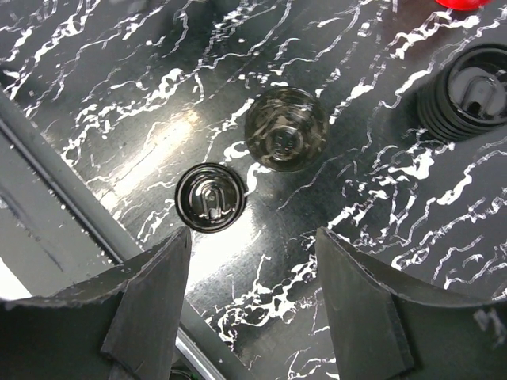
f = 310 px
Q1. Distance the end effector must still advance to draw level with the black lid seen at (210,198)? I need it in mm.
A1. Something like 178 mm.

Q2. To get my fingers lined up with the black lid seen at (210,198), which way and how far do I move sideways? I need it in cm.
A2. Should be 5.8 cm left.

